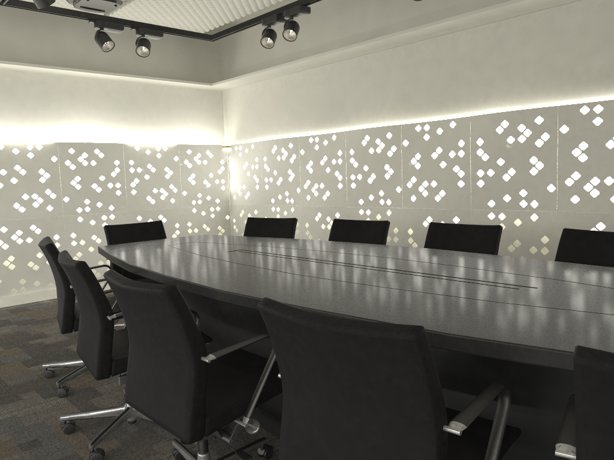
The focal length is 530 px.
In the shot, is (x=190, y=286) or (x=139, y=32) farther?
(x=139, y=32)

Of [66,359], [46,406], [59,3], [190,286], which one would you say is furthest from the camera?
[59,3]

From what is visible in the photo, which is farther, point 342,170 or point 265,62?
point 265,62

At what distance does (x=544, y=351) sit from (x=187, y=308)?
87cm

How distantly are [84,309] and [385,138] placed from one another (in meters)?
2.85

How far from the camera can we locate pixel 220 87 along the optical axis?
5745mm

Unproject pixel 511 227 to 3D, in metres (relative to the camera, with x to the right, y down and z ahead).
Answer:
(1.37, -0.02, 3.57)

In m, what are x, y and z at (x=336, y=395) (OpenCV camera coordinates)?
(0.06, 0.34, 1.10)

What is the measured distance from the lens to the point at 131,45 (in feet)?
17.2

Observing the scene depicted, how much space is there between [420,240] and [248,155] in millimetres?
2314

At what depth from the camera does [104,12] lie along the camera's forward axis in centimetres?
383

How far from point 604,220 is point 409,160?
4.81 feet

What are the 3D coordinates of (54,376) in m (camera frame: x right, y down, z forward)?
(-1.37, 0.79, 2.87)

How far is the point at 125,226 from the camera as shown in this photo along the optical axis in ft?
11.9

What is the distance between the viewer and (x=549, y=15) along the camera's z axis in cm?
332

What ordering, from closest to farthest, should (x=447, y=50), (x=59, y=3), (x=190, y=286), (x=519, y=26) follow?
(x=190, y=286)
(x=519, y=26)
(x=447, y=50)
(x=59, y=3)

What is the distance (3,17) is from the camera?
4.48 meters

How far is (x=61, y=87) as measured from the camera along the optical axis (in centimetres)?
481

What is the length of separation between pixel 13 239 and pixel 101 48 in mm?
2013

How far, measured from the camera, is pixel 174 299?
1.39 metres

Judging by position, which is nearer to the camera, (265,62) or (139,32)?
(139,32)

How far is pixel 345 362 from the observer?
1049 millimetres

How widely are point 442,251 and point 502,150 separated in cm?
141
